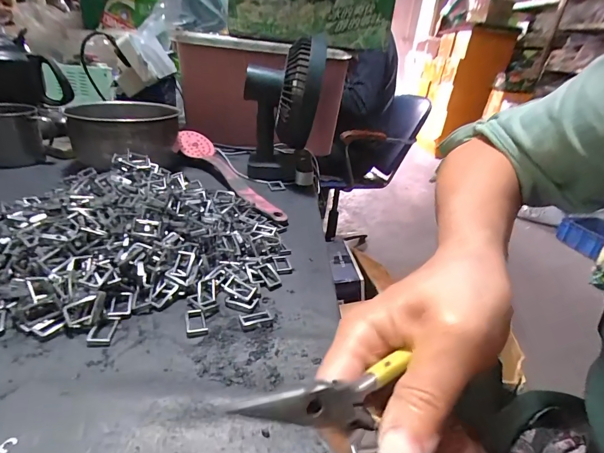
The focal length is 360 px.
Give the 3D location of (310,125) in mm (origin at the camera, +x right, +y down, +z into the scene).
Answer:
(13, -154, 552)

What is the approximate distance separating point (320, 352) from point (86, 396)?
156 millimetres

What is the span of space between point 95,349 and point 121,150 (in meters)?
0.38

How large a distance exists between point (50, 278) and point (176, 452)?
0.18m

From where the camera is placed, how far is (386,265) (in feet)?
6.67

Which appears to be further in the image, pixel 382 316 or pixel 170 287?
pixel 170 287

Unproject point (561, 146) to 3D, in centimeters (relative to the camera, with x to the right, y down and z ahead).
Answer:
(18.9, -5.8, 26.3)

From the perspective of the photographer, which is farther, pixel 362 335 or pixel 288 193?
pixel 288 193

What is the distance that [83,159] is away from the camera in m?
0.54

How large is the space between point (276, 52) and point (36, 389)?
1.959ft

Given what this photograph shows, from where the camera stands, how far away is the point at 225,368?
0.822 feet

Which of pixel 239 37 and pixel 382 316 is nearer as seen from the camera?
pixel 382 316

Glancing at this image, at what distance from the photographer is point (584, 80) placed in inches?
10.43

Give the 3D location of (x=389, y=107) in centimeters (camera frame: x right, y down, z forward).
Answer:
(36.9, -49.9, 151.4)

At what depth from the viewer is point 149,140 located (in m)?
0.55

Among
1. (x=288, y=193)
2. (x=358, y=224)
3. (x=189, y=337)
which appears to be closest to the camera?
(x=189, y=337)

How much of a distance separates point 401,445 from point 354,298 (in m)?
0.74

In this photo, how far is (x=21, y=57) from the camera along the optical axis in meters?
0.57

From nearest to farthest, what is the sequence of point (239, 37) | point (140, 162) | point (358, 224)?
point (140, 162) → point (239, 37) → point (358, 224)

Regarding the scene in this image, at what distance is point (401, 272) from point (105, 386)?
1964 millimetres

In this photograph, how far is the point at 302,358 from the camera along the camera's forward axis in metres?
0.27

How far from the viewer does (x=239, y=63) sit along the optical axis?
0.66m

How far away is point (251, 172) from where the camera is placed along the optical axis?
1.883 ft
